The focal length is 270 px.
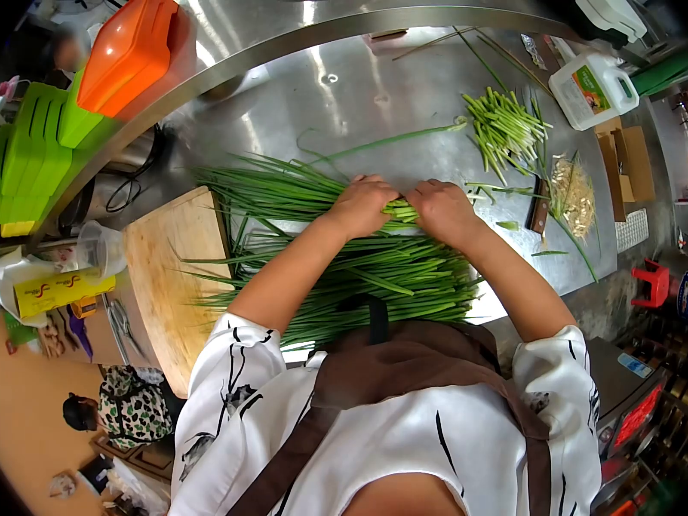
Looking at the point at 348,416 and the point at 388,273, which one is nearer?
the point at 348,416

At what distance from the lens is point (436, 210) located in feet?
1.142

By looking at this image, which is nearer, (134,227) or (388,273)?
(388,273)

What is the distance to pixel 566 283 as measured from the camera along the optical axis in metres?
0.464

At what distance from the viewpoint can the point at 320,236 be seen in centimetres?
35.2

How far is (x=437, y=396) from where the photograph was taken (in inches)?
8.13

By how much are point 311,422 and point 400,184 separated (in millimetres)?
429

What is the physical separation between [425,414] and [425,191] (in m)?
0.295

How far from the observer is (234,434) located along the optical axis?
167 millimetres

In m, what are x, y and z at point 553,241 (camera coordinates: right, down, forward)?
(0.459, -0.037, 0.448)

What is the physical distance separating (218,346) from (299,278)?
5.19 inches

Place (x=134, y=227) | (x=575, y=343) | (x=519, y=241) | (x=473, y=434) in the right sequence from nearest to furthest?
1. (x=473, y=434)
2. (x=575, y=343)
3. (x=519, y=241)
4. (x=134, y=227)

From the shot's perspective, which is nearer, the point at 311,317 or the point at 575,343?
the point at 575,343

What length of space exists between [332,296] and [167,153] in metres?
0.570

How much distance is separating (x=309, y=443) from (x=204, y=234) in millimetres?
461

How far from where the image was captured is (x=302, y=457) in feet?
0.521

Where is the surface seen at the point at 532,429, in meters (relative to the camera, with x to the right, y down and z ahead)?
(0.168, 0.153, 0.154)

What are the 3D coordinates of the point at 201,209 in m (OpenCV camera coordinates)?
(-0.298, -0.101, 0.492)

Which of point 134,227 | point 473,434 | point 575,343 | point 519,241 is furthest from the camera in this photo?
point 134,227

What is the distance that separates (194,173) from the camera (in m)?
0.542

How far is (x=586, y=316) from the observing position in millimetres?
1321

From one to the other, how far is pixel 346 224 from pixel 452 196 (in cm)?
15.7

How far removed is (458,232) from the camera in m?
0.339
